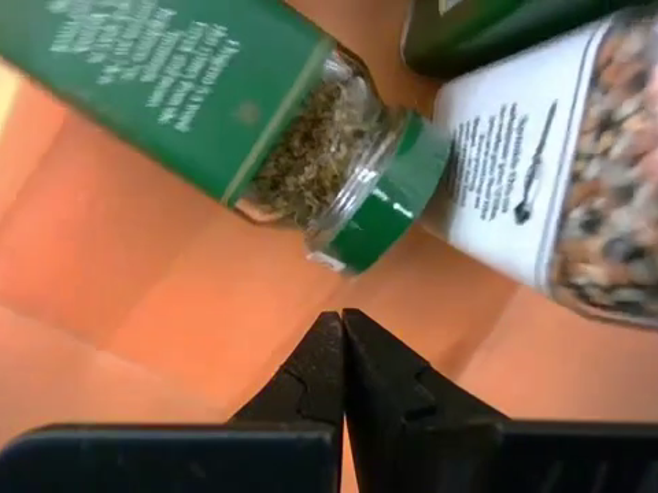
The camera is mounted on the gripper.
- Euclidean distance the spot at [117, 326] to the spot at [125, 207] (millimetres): 40
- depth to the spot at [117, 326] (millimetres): 140
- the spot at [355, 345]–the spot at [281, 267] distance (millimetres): 62
